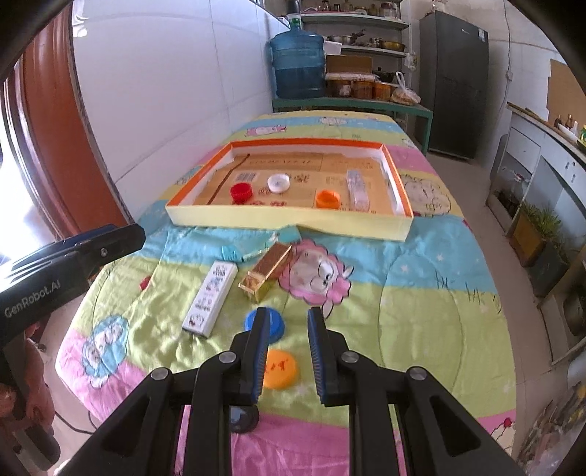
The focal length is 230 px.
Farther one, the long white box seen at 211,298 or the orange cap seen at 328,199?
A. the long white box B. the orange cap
B

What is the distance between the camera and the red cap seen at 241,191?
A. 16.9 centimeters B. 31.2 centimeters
B

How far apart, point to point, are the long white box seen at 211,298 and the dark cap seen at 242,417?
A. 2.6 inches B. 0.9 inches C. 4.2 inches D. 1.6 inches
C

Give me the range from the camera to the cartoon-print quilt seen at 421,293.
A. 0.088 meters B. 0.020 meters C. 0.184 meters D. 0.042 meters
C

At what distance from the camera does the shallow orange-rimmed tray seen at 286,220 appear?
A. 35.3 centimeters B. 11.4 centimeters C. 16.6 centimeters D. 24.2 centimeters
D

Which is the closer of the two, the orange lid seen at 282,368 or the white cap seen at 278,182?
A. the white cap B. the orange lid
B

